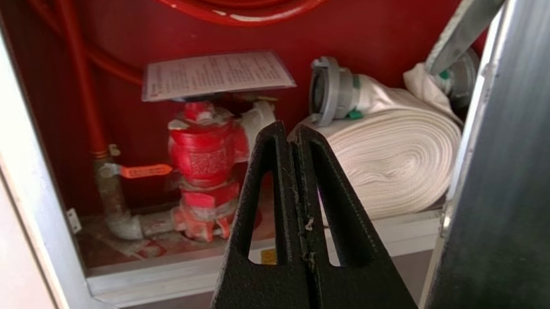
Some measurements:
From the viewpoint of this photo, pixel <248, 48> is twenty-seven inches away.
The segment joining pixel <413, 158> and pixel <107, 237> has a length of twenty-one inches.
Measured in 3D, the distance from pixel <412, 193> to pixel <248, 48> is fifteen inches.
